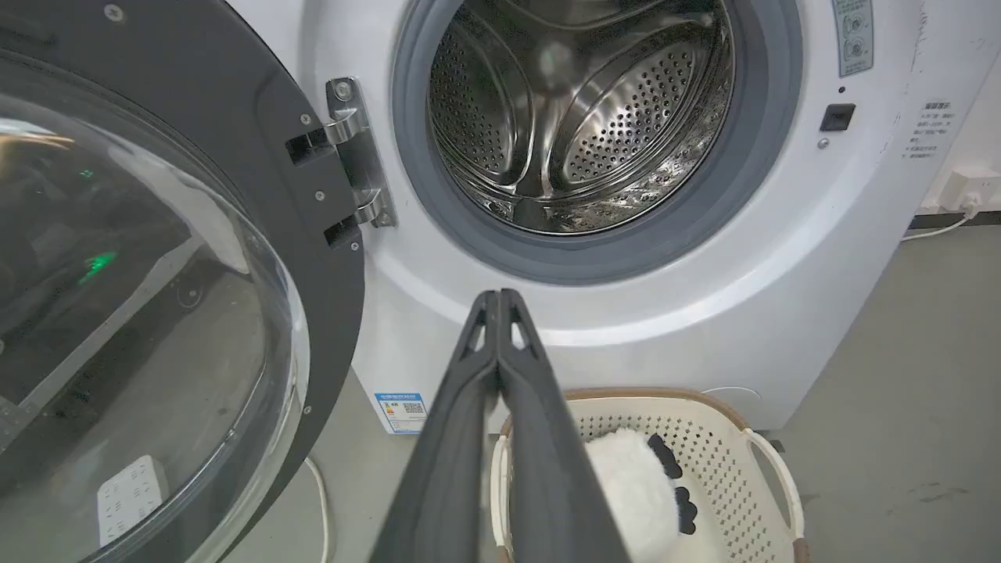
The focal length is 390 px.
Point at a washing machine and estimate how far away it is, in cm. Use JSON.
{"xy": [297, 166], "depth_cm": 29.4}
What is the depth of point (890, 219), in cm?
34.9
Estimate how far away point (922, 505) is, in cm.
49.8
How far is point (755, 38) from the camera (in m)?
0.293
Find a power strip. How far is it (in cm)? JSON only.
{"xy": [134, 491], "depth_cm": 28.3}
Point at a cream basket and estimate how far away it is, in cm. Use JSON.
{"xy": [745, 534], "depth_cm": 44.3}
